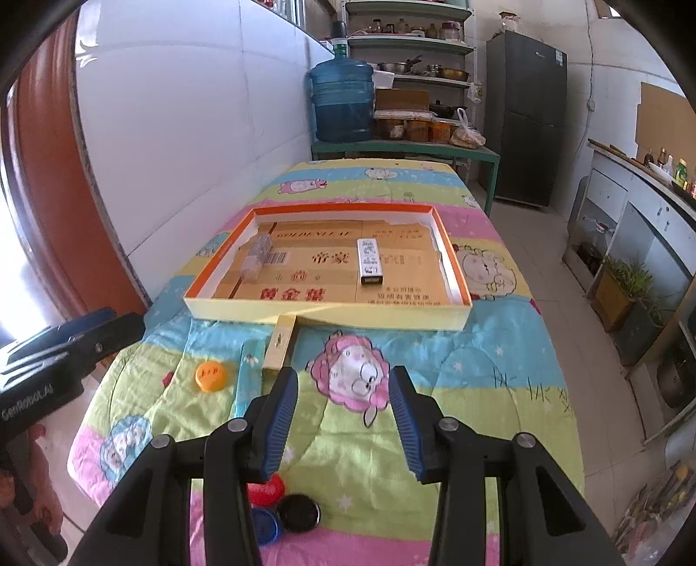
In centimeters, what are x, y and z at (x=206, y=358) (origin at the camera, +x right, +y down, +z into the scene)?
(-13.8, 5.4, 23.7)

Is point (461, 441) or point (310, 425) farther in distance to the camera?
point (310, 425)

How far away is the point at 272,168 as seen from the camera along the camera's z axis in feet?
2.17

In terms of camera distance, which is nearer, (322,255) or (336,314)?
(336,314)

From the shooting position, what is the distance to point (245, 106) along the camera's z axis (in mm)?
467

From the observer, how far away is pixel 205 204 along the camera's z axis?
41.3 cm

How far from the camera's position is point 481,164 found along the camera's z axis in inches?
75.07

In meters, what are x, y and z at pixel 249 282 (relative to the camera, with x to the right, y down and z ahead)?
(-0.120, -0.028, 0.319)

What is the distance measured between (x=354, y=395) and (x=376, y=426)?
32 millimetres

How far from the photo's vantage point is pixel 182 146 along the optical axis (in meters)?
0.32

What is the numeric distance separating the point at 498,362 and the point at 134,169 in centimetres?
48.6

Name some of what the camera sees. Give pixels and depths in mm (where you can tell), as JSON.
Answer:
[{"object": "light blue slim box", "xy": [247, 379], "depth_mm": 212}, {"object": "yellow slim box", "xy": [280, 343], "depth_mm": 230}, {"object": "water jug", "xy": [343, 102]}, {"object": "white lighter-like box", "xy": [370, 258], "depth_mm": 316}, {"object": "clear rectangular box", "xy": [257, 255]}, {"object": "orange cap", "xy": [211, 375], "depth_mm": 213}]

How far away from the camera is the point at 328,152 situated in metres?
1.01

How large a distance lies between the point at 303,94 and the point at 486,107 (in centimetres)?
162.0

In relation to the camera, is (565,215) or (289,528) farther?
(565,215)

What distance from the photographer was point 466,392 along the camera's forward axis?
0.20 m

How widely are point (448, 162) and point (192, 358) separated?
75.57 inches

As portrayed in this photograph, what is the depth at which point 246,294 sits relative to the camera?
304 mm
